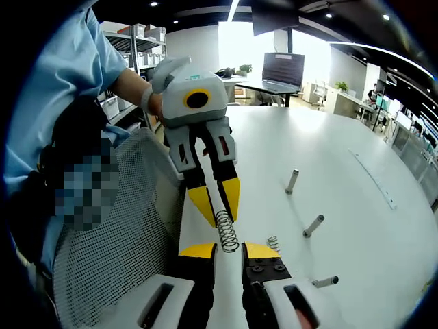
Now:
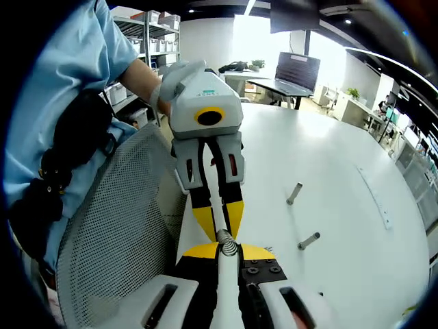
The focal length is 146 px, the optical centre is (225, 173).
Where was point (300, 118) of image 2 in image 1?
[291, 114]
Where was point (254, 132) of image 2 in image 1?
[246, 132]
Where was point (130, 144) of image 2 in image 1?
[125, 147]
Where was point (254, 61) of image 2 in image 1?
[241, 66]
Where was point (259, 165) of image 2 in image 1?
[254, 160]
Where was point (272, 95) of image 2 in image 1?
[261, 98]
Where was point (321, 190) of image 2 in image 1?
[319, 178]
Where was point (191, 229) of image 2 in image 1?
[191, 228]
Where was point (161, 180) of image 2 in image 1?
[157, 182]
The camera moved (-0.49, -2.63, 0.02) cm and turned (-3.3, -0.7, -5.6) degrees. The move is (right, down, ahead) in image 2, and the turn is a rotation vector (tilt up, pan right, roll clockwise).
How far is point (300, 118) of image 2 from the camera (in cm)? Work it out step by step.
In image 1: (291, 114)
Lens distortion: too large to triangulate
Estimated depth ≈ 62.2 cm
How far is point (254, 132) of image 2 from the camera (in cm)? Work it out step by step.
In image 1: (246, 132)
Lens distortion: small
Without the rotation = (246, 132) rotated by (3.3, 0.7, 5.6) degrees = (253, 125)
Shift in y = 125 - 132 = -7 px, too small to triangulate
Estimated depth ≈ 48.8 cm
